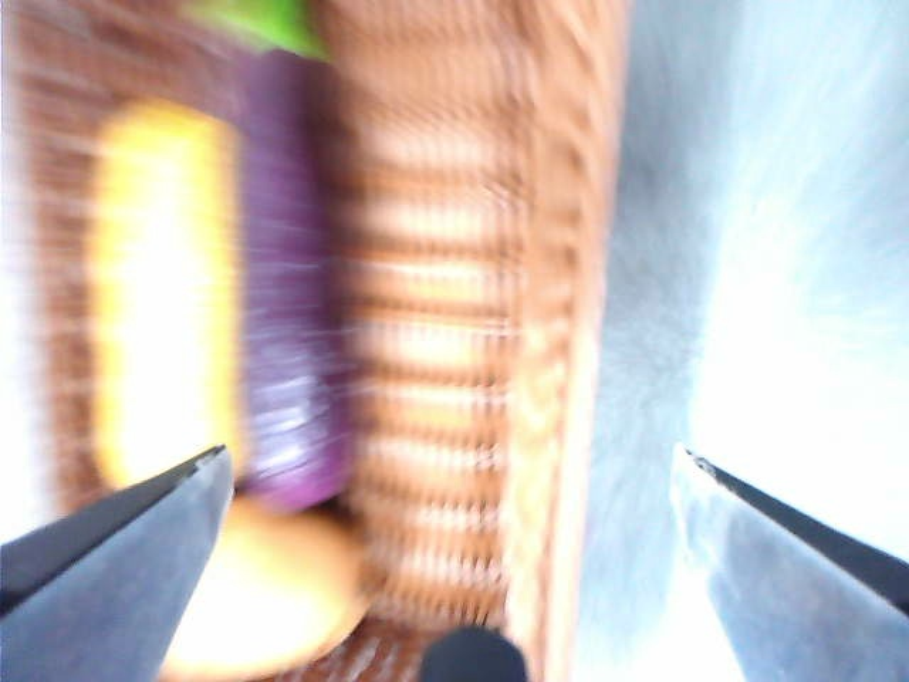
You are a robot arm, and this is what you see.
Question: Horizontal position check: is the basket at pixel (455,355) right or left of the potato at pixel (270,597) in the image?
Answer: Right.

Question: To place the purple eggplant at pixel (291,284) at the potato at pixel (270,597), would a person move it down or up in the picture?
Answer: Down.

Question: Which direction must the yellow corn at pixel (164,284) be moved, horizontally, to be centred in the photograph?
Answer: Right.

Question: Gripper to the right of the purple eggplant at pixel (291,284)?
Answer: Yep.

Question: The potato at pixel (270,597) is the goal; which way does the yellow corn at pixel (164,284) move relative to the camera: farther or closer?
Answer: Closer.

Question: From the camera's point of view, does the basket at pixel (455,355) need to move closer or farther to get to the potato at pixel (270,597)?
Answer: Closer.

Question: Thinking about the potato at pixel (270,597), would the purple eggplant at pixel (291,284) need to go farther away from the camera or closer to the camera to end up in the same spot?
Answer: Closer.

